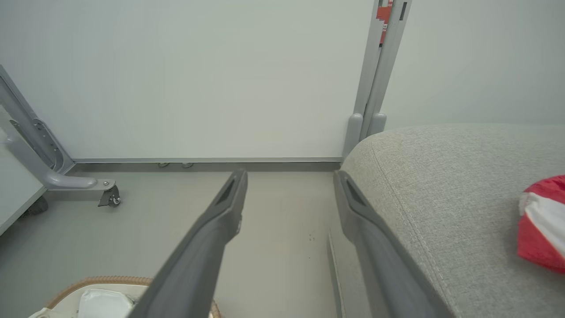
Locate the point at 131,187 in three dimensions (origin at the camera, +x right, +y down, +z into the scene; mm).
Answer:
(-514, 101, 729)

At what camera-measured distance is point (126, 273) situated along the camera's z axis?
50.8 cm

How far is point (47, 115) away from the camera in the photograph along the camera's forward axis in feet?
2.030

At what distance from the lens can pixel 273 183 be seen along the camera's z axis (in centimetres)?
73.4

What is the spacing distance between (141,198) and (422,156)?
770 millimetres

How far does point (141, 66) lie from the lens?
1.759 feet

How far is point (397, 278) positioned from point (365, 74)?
0.583 metres

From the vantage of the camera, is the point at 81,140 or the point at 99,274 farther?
the point at 81,140

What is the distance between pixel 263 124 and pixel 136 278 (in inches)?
17.96

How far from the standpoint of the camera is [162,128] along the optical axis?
0.649 metres

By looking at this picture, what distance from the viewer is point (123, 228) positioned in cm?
60.3

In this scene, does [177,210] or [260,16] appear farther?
[177,210]

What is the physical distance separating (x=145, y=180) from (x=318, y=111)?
63.2cm

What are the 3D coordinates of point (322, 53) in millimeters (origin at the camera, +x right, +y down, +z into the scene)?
(98, -252, 521)

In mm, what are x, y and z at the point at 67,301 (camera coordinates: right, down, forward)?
(-356, 239, 336)

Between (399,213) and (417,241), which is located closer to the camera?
(417,241)

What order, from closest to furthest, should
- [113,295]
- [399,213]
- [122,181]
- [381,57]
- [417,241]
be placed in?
[417,241] → [399,213] → [113,295] → [381,57] → [122,181]

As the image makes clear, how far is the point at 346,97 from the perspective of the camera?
58.8 centimetres

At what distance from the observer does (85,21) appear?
47.1 cm

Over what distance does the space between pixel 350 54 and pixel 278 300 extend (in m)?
0.587

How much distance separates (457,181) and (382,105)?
0.412 metres

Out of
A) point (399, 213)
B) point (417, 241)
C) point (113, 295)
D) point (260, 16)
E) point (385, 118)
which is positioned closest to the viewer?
point (417, 241)

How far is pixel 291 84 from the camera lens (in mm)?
567
